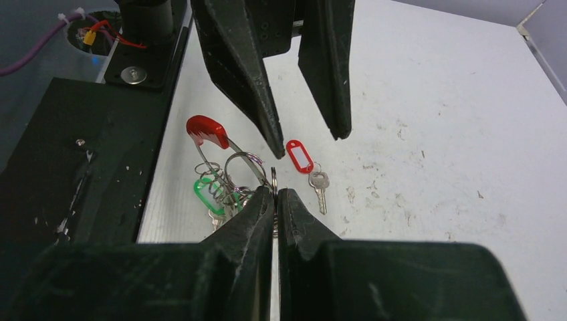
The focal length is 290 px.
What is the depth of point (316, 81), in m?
0.176
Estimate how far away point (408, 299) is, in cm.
3.0
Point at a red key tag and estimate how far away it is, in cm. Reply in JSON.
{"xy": [294, 146], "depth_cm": 36.7}
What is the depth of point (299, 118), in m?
0.394
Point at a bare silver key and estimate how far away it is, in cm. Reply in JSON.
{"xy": [317, 176], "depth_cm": 35.3}
